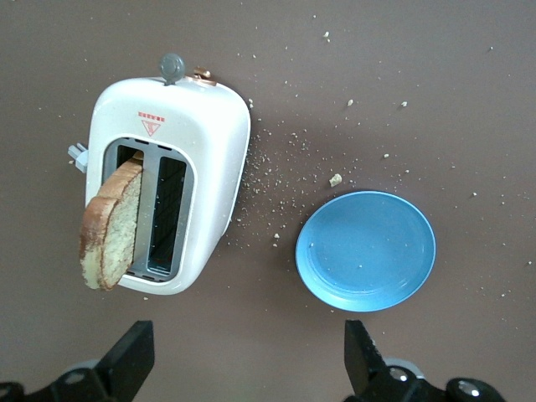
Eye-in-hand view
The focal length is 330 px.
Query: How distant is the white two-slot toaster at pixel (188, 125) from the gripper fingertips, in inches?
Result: 7.3 in.
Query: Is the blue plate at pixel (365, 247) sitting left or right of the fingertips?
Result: Right.
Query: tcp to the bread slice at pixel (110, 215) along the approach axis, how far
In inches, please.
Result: 3.9 in.
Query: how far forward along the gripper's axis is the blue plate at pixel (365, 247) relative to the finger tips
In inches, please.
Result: 12.4 in.
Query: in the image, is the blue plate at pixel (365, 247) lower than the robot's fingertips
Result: No.
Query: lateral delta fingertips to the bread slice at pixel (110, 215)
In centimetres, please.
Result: 11.8 cm to the left.
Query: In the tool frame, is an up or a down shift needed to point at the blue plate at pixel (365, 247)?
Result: Down.
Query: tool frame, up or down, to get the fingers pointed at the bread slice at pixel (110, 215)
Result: Up.
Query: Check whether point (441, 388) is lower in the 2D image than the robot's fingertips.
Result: Yes.
